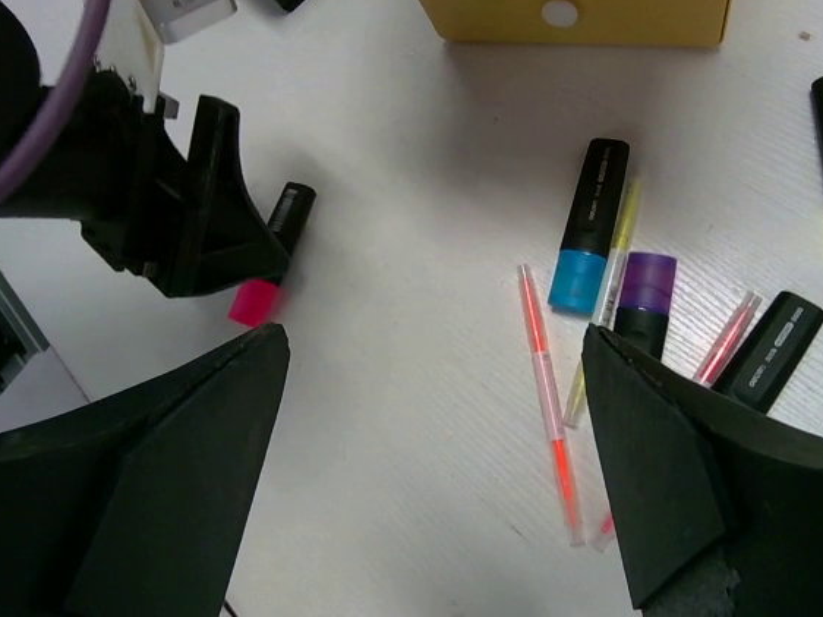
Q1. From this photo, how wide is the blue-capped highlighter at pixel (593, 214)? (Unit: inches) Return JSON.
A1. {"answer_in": 1.0}

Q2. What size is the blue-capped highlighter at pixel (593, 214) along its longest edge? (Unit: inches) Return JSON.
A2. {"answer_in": 4.1}

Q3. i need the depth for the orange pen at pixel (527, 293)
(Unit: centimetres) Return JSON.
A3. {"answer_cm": 33.7}

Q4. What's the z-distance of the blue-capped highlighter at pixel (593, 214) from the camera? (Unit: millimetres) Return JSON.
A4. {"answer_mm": 327}

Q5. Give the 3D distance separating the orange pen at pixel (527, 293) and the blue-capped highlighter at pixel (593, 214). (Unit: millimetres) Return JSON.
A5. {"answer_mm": 59}

